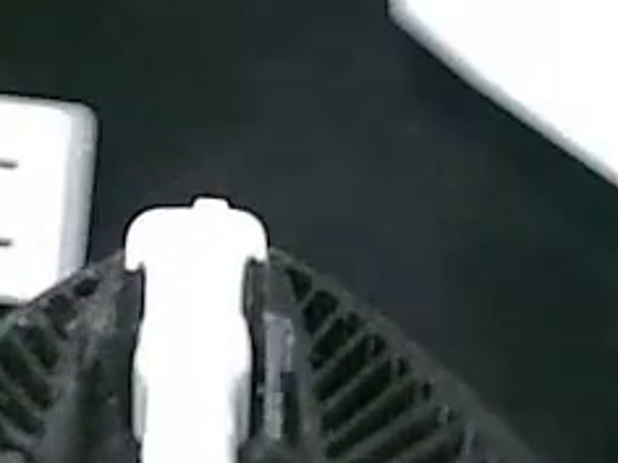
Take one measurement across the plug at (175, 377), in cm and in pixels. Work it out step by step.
Actual size ≈ 1.2 cm
Endpoints: (132, 380), (250, 374)
Apparent size = √((250 - 132)² + (380 - 374)²) = 118 px
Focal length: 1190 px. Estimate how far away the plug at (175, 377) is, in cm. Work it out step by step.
Depth = focal length · actual size / apparent size = 1190 · 1.2 / 118 = 12.1 cm
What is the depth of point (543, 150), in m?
0.187
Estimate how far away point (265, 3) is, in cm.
19.0
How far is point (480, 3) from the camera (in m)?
0.172
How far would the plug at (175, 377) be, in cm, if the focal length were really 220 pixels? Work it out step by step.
Depth = focal length · actual size / apparent size = 220 · 1.2 / 118 = 2.2 cm
